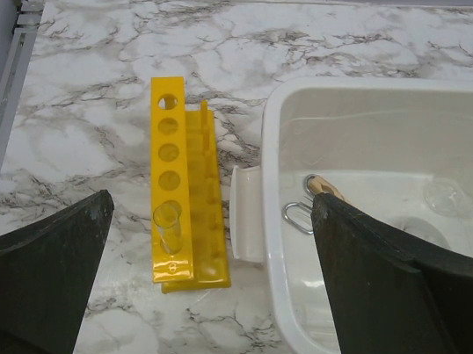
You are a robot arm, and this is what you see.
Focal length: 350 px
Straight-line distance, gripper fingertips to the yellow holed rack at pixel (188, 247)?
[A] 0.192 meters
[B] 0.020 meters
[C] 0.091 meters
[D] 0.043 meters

A

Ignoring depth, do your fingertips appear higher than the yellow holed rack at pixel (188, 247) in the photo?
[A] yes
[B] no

A

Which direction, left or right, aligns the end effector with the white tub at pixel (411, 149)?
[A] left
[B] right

B

